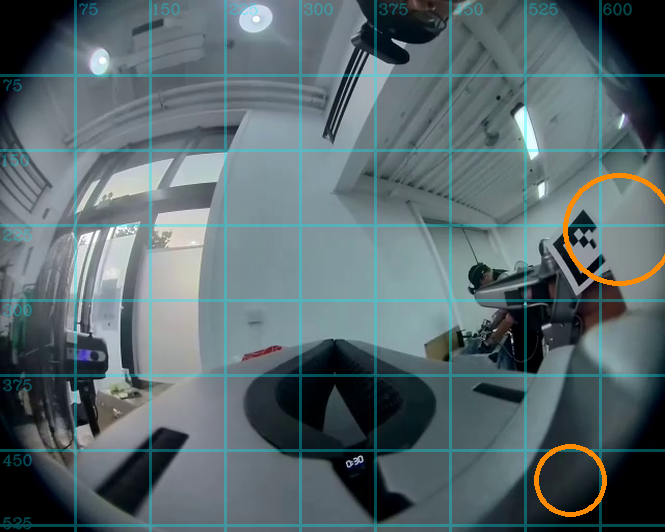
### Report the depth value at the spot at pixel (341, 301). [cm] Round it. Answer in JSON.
{"value_cm": 121}

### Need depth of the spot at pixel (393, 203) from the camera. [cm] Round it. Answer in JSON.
{"value_cm": 193}

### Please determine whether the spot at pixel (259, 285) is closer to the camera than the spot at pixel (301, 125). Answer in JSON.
{"value": true}

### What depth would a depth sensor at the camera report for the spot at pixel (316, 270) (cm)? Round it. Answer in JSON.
{"value_cm": 124}

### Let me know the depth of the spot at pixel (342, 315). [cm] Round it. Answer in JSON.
{"value_cm": 118}

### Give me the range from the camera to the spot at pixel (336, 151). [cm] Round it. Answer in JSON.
{"value_cm": 147}

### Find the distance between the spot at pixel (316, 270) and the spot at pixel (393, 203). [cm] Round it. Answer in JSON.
{"value_cm": 145}

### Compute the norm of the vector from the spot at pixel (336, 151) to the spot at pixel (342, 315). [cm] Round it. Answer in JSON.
{"value_cm": 164}

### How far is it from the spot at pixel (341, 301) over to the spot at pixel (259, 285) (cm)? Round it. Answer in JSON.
{"value_cm": 63}

